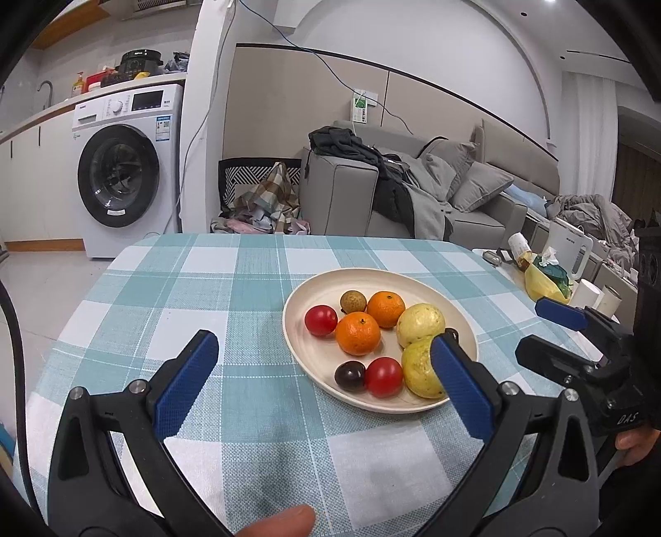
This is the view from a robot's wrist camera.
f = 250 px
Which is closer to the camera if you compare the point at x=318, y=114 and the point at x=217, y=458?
The point at x=217, y=458.
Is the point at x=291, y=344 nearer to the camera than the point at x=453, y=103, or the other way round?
The point at x=291, y=344.
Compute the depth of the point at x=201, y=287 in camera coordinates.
About 27.7 cm.
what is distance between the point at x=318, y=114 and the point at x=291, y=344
About 148.1 cm.
